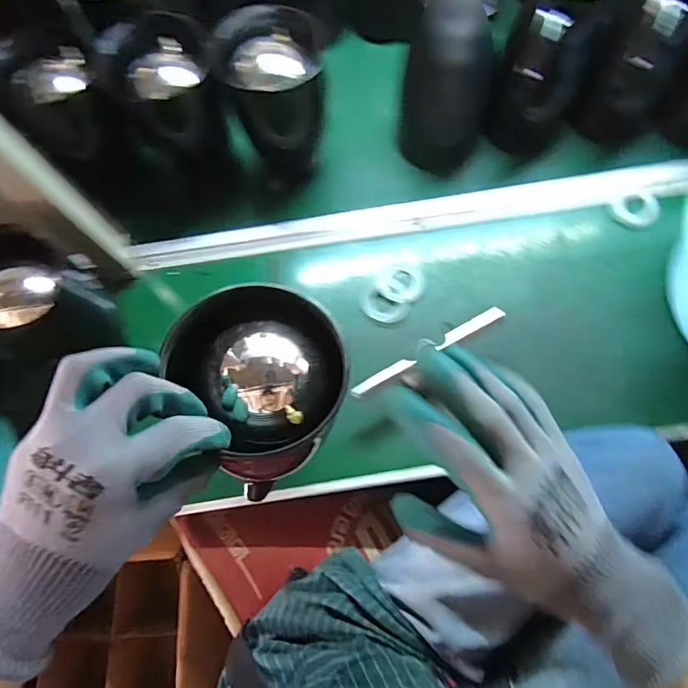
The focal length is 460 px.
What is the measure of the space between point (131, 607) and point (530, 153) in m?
0.961

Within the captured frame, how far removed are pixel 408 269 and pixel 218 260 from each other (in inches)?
10.63

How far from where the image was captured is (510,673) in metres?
0.473

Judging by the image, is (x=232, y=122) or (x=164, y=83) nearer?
(x=164, y=83)

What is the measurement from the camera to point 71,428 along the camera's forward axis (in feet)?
0.820

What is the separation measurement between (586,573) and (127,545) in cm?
25.9

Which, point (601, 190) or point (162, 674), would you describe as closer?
point (601, 190)

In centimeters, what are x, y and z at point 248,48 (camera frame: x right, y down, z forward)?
(-11.6, -36.3, 57.7)

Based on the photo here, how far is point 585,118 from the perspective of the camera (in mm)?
666

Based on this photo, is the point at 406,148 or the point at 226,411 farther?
the point at 406,148

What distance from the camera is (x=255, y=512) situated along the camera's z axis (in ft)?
2.023

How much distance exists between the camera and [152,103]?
59.5 centimetres

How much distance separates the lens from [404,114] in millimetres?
644

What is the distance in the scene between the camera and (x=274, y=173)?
27.09 inches

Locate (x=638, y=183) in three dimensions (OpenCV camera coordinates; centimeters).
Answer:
(43.5, -23.7, 66.4)

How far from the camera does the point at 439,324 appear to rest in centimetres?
60.9

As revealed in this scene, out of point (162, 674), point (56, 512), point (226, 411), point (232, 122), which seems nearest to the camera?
point (56, 512)

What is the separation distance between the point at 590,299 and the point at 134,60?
0.651 m

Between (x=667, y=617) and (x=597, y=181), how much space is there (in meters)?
0.616

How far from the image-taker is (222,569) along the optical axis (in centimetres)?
58.9

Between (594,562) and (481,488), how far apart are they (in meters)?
0.079

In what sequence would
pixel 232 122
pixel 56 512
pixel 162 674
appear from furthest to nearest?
1. pixel 162 674
2. pixel 232 122
3. pixel 56 512

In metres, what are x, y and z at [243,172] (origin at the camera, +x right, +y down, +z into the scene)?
(-0.144, -0.250, 0.683)
